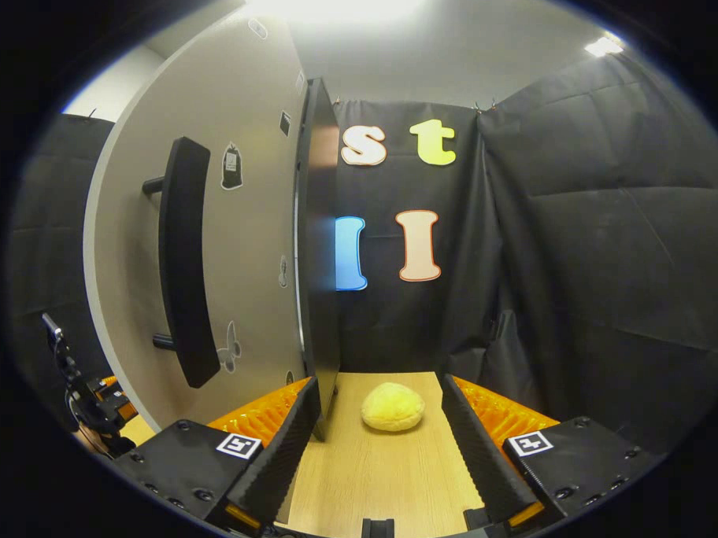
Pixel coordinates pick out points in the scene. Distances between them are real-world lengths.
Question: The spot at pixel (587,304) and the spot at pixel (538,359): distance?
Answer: About 0.291 m apart.

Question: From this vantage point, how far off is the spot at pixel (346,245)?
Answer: That's 0.871 m.

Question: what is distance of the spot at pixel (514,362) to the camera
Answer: Maybe 0.711 m.

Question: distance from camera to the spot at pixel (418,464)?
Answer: Roughly 0.343 m.

